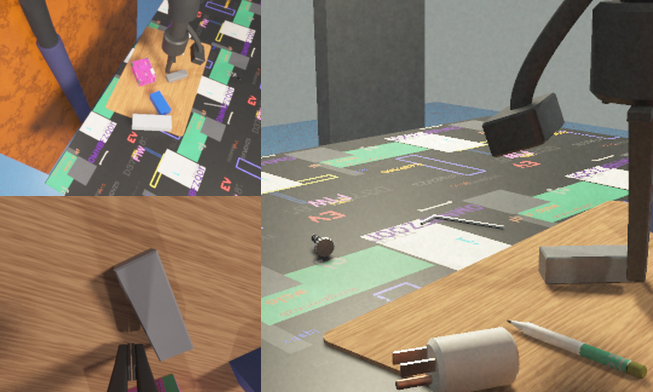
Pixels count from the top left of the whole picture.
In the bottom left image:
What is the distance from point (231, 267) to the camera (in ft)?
0.32

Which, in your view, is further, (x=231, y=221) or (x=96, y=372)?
(x=96, y=372)

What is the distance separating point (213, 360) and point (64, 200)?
6.27 inches

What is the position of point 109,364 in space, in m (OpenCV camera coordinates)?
(-0.017, 0.059, 0.121)

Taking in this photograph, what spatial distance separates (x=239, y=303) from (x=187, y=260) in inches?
2.10

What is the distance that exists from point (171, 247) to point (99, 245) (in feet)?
0.15

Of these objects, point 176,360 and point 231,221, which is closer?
point 231,221

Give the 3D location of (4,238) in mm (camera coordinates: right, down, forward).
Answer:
(-74, -32, 84)

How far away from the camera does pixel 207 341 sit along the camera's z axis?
0.12 m

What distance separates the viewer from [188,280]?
0.323 feet

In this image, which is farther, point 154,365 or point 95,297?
point 154,365

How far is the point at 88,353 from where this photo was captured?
0.12 m

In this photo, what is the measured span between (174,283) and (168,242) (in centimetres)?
2.7

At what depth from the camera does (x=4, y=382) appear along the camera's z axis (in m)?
0.12

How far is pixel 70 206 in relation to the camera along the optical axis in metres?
0.08

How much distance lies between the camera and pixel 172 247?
90 mm

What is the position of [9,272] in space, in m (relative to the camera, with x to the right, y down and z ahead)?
(-0.077, -0.014, 0.091)

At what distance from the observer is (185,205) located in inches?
3.26

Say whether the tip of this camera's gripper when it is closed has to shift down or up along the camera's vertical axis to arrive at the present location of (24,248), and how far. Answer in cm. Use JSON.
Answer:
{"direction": "up", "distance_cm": 6.7}

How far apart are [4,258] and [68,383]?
0.11 meters

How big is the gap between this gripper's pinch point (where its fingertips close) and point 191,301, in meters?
0.06

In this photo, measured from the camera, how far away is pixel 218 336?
0.379 ft

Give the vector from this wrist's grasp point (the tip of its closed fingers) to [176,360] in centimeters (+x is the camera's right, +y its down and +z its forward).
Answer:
(3.9, 1.6, 1.9)

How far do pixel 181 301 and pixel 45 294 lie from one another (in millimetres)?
95

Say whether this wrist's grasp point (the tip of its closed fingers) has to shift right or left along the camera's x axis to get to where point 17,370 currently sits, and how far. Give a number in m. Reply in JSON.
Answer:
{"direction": "left", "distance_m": 0.093}
